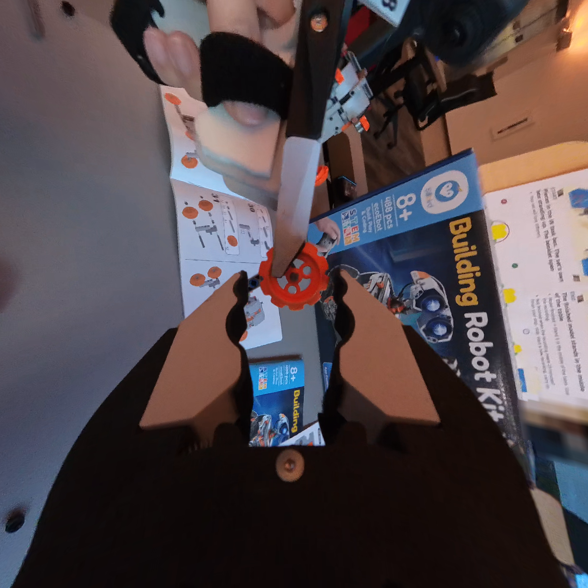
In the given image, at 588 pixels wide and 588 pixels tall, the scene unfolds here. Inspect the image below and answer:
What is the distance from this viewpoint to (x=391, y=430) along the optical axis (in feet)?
0.203

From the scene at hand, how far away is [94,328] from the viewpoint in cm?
18.8

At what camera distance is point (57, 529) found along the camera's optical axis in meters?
0.045

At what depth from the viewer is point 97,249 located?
7.72 inches

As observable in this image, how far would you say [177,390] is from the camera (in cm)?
6.9

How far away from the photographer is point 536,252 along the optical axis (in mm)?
313

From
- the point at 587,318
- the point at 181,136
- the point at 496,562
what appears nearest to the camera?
the point at 496,562

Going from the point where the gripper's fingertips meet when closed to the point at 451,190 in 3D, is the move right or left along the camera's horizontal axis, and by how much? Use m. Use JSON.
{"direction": "right", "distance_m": 0.167}

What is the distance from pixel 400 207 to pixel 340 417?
0.930ft

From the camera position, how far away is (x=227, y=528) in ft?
0.139

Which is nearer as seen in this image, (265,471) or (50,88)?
(265,471)

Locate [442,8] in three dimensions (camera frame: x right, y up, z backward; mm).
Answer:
(74, 143, -123)

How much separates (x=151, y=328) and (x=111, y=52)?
0.251 m

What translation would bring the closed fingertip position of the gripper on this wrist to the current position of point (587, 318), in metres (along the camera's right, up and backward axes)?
(0.351, -0.043, -0.140)

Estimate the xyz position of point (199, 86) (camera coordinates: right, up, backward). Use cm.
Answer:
(-5.1, 11.2, -13.2)

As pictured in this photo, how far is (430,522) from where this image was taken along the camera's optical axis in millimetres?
43

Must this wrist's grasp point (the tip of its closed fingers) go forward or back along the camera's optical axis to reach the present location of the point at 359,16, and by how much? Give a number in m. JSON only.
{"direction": "forward", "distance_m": 2.121}

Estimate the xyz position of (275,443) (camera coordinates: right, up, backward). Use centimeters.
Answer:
(-2.2, -17.8, -29.3)

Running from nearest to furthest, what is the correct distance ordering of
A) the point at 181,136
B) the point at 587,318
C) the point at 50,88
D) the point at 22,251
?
the point at 22,251 → the point at 50,88 → the point at 181,136 → the point at 587,318

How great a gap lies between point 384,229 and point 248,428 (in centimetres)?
28.0

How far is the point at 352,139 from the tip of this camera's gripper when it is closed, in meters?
0.558

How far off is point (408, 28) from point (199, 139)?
0.138 meters

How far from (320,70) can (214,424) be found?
0.127 m

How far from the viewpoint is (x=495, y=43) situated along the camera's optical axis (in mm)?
4812

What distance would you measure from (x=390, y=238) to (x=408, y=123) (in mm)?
4493

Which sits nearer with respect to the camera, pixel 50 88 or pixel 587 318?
pixel 50 88

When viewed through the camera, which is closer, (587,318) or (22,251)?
(22,251)
